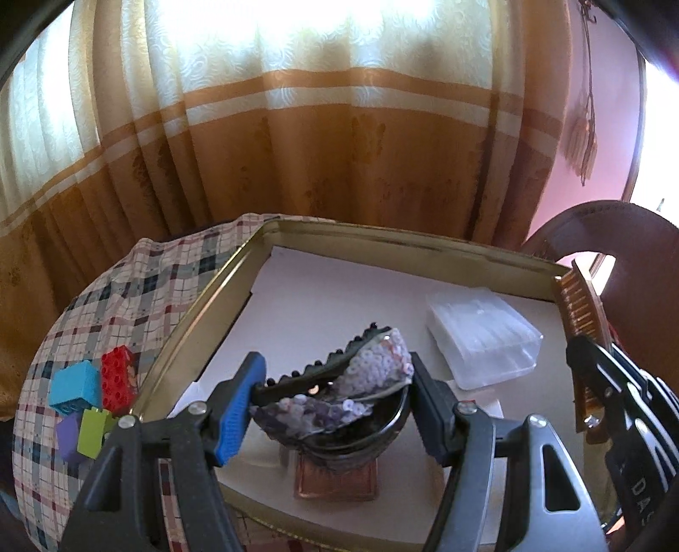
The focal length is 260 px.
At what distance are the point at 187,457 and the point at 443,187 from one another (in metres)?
0.495

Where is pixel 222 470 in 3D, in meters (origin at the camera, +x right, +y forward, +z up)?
(-0.066, 0.118, -0.108)

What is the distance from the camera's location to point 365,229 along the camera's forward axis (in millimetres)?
205

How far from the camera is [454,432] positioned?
0.216ft

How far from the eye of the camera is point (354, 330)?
0.187 m

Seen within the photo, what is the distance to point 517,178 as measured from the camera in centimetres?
30.7

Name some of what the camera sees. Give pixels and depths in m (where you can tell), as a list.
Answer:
- clear plastic box [484,336]
- checked tablecloth [127,289]: 0.242 m

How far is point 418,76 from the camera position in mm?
312

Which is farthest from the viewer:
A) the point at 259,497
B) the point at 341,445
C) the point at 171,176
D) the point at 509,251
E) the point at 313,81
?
the point at 171,176

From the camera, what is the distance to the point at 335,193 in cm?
45.7

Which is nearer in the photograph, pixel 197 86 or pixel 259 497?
pixel 259 497

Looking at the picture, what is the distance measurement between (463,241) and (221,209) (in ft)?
1.496

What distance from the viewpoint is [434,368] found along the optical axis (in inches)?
6.24

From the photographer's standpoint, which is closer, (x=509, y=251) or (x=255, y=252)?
(x=509, y=251)

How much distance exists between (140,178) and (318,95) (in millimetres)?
417

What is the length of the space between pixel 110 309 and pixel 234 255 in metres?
0.188

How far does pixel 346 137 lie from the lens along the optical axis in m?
0.378

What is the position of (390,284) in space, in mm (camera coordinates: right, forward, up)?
(48, 211, 5)
